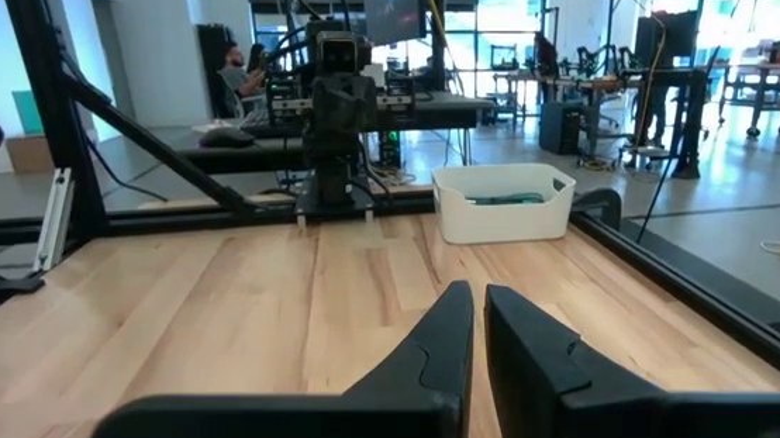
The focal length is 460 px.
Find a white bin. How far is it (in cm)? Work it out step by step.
Position in the image: (472, 223)
Endpoints: (436, 207), (572, 199)
Size in the image = sqrt((572 - 436)^2 + (207 - 199)^2) = 136 px
True size: about 19.1 cm
Distance from the camera = focal length * true size / size in the image = 460 * 19.1 / 136 = 64.6 cm
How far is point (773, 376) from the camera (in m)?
0.375
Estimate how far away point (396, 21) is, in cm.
113.5
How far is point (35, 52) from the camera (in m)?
0.581
